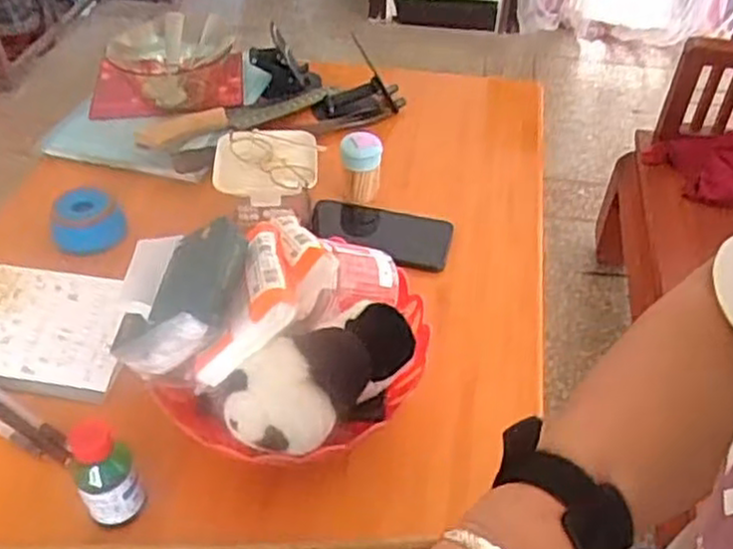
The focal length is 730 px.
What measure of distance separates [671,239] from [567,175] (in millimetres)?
508

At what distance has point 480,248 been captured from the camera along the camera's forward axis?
0.844 m

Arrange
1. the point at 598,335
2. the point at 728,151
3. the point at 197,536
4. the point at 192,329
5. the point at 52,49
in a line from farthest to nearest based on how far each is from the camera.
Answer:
the point at 52,49
the point at 598,335
the point at 728,151
the point at 197,536
the point at 192,329

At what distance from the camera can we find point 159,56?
102.1 centimetres

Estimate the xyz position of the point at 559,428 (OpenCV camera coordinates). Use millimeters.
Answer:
(92, 73, 349)

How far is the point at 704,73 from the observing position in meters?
1.451

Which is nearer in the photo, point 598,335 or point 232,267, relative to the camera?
point 232,267

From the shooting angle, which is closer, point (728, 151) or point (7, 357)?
point (7, 357)

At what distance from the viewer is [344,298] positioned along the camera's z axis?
63.9 centimetres

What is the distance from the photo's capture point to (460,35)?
8.156 feet

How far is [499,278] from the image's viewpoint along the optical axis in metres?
0.820

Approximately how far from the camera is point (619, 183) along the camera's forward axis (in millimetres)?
1598

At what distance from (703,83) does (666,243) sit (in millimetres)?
332

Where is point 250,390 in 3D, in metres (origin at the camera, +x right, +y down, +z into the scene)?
(-0.084, 0.084, 0.533)

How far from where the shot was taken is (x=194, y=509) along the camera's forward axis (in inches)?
24.44

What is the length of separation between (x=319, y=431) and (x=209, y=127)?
0.518 metres

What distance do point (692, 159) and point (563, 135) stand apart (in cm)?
70.5

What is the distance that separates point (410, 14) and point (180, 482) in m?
2.202

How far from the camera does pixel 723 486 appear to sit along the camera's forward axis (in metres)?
0.266

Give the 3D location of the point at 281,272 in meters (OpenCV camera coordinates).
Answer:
(-0.067, -0.002, 0.572)

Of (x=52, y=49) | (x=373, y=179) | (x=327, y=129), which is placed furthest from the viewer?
(x=52, y=49)

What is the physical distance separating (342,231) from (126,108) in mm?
356

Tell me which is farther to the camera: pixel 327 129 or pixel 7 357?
pixel 327 129
